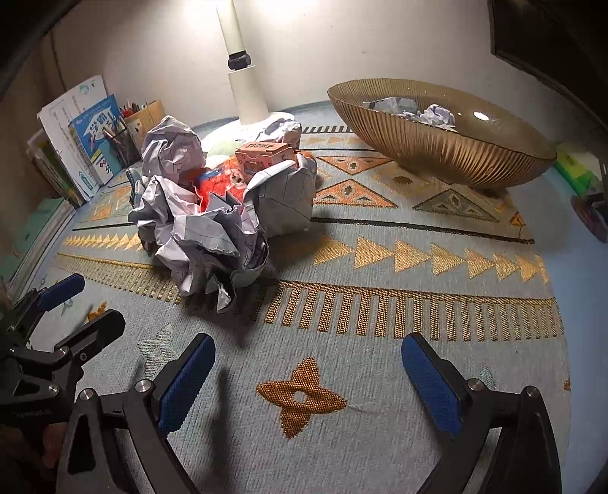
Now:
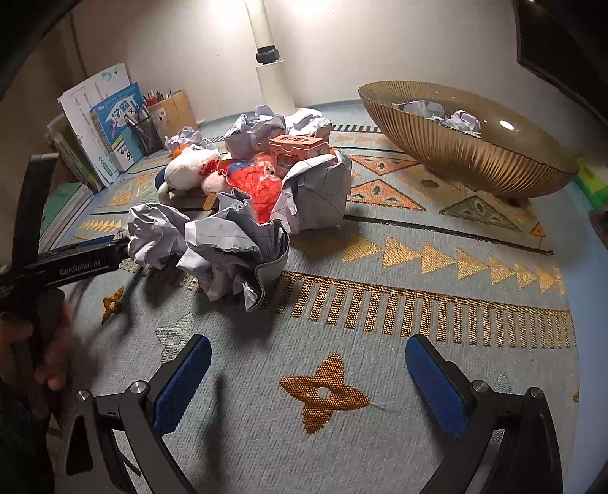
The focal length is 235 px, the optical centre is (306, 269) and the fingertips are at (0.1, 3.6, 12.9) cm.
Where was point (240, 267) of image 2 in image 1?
[217, 268]
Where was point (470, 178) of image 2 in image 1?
[443, 171]
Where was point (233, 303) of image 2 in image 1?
[208, 312]
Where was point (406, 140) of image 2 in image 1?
[375, 137]
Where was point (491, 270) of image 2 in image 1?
[468, 263]
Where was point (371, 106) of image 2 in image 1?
[339, 106]
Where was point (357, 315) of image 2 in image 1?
[330, 318]
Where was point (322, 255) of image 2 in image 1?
[293, 259]
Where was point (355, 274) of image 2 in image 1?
[327, 276]
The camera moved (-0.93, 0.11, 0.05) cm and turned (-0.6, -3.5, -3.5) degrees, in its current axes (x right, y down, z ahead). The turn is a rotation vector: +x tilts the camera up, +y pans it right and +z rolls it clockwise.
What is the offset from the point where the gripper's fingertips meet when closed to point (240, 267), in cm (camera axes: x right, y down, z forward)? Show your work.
Same point in image 1: (217, 268)
Lens distortion: too large to triangulate
Estimated depth ≈ 12.5 cm
Right of the camera = (x - centre x) * depth / focal length = (240 - 306) * 12.5 / 235 = -3.5 cm
Down from the camera = (y - centre y) * depth / focal length = (267 - 269) * 12.5 / 235 = -0.1 cm
Offset = (right, down, depth) - fingertips = (-3.5, -0.1, 12.5) - (0.1, 3.6, 12.9) = (-3.6, -3.7, -0.4) cm
If I closed now, would that point be between the fingertips? no
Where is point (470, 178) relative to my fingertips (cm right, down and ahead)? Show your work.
Same point in image 1: (443, 171)
Lens distortion: too large to triangulate
Estimated depth ≈ 14.4 cm
Right of the camera ≈ 13.1 cm
Down from the camera ≈ -7.3 cm
Offset = (right, down, depth) - fingertips = (13.1, -7.3, 14.4) - (0.1, 3.6, 12.9) = (13.0, -10.9, 1.5) cm
If I closed now, would that point be between the fingertips? no
